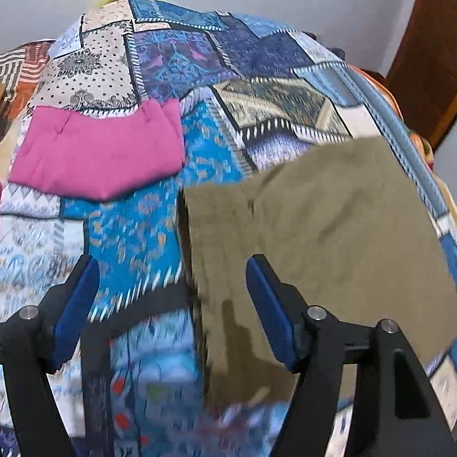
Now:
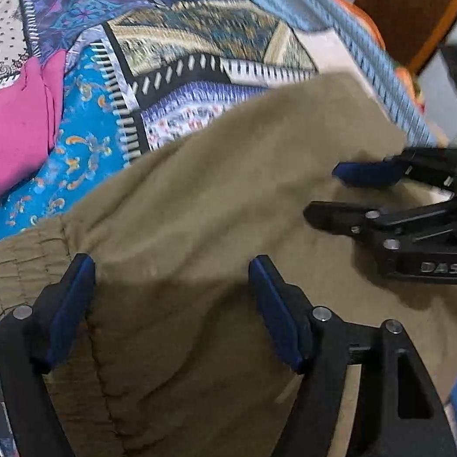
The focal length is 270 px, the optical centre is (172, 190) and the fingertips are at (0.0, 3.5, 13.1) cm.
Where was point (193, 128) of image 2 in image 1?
[282, 161]
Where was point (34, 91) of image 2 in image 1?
[161, 124]
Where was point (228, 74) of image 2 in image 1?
[296, 133]
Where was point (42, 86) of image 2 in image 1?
[168, 122]
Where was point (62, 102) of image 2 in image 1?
[183, 135]
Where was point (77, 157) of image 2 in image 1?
[205, 170]
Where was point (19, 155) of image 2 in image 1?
[152, 164]
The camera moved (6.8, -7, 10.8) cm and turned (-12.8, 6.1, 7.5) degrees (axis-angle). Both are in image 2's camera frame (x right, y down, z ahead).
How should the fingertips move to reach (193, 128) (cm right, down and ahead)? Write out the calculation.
In image 1: (282, 161)
Lens distortion: too large to triangulate
Estimated depth ≈ 16.7 cm
Right of the camera = (x - centre x) * depth / focal length = (193 - 172) * 16.7 / 270 = 1.3 cm
Down from the camera = (y - centre y) * depth / focal length = (128 - 190) * 16.7 / 270 = -3.8 cm
From the fingertips = (right, down, depth) - fingertips = (1.3, -3.8, 16.7) - (0.0, 3.5, 13.1) = (1.3, -7.3, 3.6) cm
If I closed now, would that point be between the fingertips? no
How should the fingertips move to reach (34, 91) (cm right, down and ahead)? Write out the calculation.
In image 1: (161, 124)
Lens distortion: too large to triangulate
Estimated depth ≈ 23.2 cm
Right of the camera ≈ -13.9 cm
Down from the camera ≈ -10.0 cm
From the fingertips = (right, down, depth) - fingertips = (-13.9, -10.0, 23.2) - (0.0, 3.5, 13.1) = (-13.9, -13.5, 10.1) cm
If I closed now, would that point be between the fingertips? no
